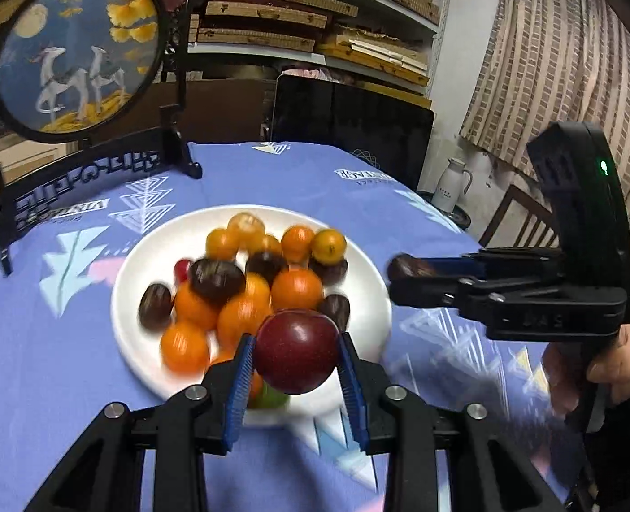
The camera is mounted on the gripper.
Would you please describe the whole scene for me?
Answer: A table with a blue patterned cloth holds a white plate of orange and dark fruits, with a round dark red fruit in a black gripper in front of it. Another black gripper device, held by a hand, reaches in from the right. Behind the table are shelves with stacked items, a patterned curtain and a decorative round panel on a black stand.
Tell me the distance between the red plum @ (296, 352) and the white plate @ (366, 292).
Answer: 7.5 inches
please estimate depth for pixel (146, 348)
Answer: 6.7 inches
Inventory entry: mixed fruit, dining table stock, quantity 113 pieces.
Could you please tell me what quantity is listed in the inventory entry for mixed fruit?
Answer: 113 pieces
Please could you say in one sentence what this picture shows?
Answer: It shows two black grippers near a white plate of assorted fruit on a table with a blue patterned cloth.
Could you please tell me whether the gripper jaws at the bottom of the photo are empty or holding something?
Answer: Holding something
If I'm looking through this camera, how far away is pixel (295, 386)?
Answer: 3.9 inches
